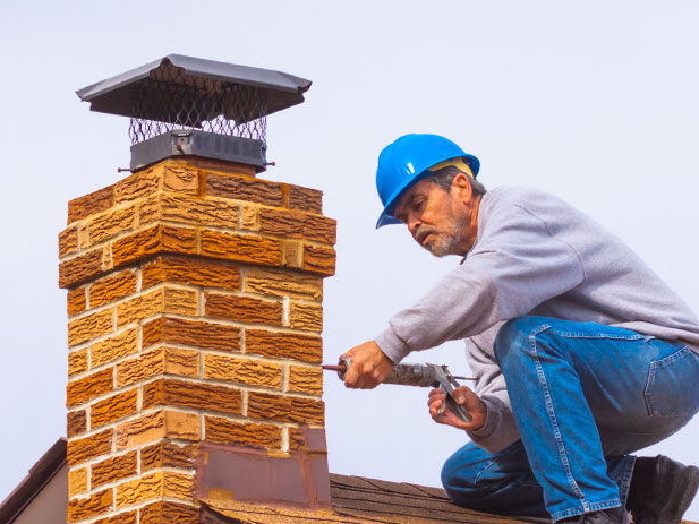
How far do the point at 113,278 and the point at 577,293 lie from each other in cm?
172

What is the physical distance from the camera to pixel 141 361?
9512 mm

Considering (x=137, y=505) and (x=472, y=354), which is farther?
(x=472, y=354)

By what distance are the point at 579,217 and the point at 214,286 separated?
4.50 ft

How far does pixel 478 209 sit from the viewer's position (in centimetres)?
1041

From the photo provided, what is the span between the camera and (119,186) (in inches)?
393

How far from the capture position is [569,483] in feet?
29.9

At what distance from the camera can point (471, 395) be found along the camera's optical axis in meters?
10.2

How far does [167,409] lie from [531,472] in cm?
208

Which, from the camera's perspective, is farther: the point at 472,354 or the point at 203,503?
the point at 472,354

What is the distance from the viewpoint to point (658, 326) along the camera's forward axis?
32.0ft

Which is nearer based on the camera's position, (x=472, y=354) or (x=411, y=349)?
(x=411, y=349)

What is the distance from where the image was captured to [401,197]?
1057cm

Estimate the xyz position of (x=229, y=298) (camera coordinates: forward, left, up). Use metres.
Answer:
(9.63, 0.43, -0.13)

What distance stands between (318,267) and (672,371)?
1370mm

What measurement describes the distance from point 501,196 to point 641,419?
38.9 inches

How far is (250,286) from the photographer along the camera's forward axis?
9718 mm

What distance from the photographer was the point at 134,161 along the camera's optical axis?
403 inches

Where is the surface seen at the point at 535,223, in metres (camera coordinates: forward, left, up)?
(9.62, -0.67, 0.14)

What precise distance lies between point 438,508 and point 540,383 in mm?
1908

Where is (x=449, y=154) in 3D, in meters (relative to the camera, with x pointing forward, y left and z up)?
(10.51, -0.39, 0.42)
